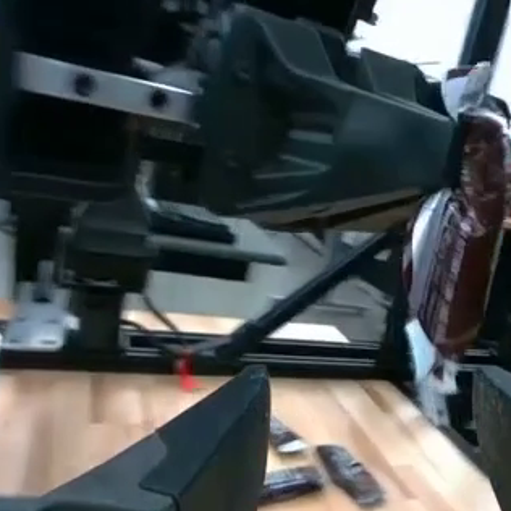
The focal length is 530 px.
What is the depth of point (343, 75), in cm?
16.5
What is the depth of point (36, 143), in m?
0.146
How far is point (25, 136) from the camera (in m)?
0.143
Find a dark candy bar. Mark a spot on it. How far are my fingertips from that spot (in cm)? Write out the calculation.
Where the fingertips would meet: at (375, 387), depth: about 11.0 cm
Dark candy bar: at (351, 477), depth: about 44.3 cm
Forward = object depth - fingertip depth = 44.3 - 11.0 = 33.3 cm
Right of the fingertips: about 1.1 cm
Down from the fingertips: about 13.5 cm
Straight-line distance = sqrt(forward^2 + right^2 + down^2) = sqrt(33.3^2 + 1.1^2 + 13.5^2) = 35.9 cm
